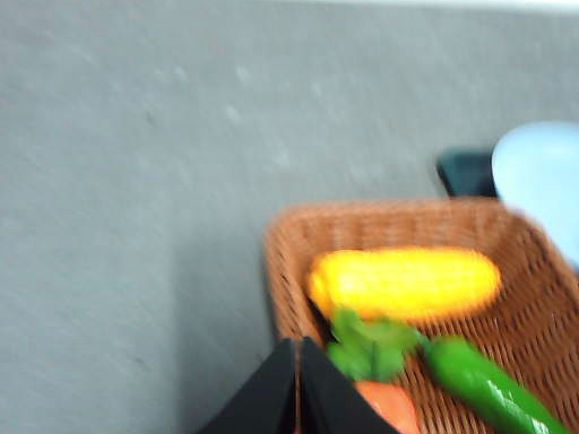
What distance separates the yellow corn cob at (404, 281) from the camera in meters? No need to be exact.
About 0.32 m.
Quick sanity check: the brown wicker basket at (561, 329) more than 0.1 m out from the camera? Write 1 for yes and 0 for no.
1
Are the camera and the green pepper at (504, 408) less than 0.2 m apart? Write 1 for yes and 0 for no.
0
